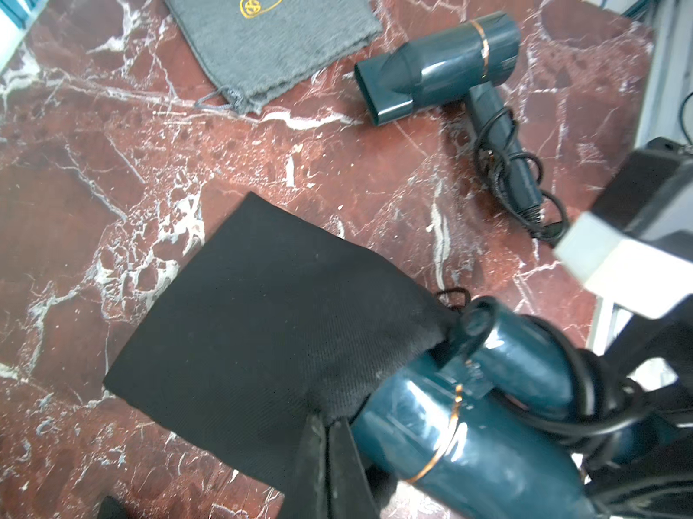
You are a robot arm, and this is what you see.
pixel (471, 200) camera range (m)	0.340
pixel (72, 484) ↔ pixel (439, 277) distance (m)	0.399
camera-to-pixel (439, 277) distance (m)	0.322
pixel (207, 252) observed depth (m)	0.281
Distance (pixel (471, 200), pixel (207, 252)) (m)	0.291
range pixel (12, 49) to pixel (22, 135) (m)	0.111
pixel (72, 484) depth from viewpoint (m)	0.249
